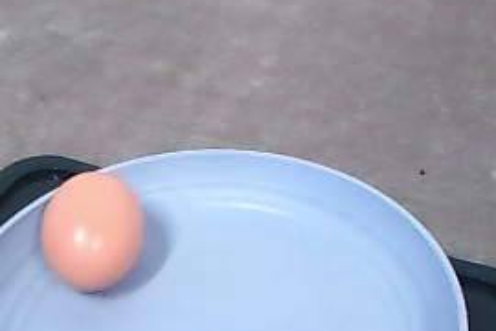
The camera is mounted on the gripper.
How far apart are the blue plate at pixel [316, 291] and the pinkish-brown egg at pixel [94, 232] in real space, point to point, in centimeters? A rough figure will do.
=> 10 centimetres
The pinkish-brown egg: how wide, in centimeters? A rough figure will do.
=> 4 centimetres
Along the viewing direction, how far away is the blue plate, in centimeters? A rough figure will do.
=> 35 centimetres
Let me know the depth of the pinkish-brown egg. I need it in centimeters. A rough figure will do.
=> 34 centimetres
